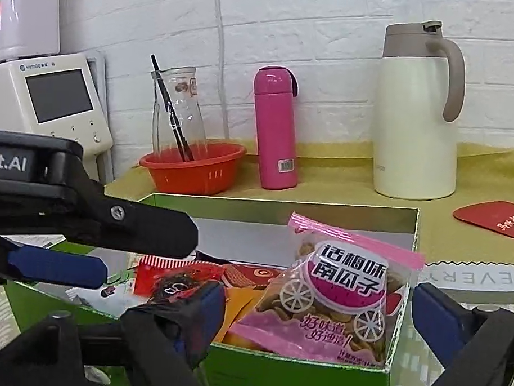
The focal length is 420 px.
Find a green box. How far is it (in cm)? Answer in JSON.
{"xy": [235, 373], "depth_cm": 18.2}
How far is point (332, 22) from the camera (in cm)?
69.2
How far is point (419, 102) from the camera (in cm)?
57.9
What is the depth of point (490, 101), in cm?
66.5
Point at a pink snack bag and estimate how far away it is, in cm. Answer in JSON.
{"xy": [335, 305], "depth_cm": 19.5}
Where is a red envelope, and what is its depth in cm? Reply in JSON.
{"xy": [507, 218], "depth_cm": 50.3}
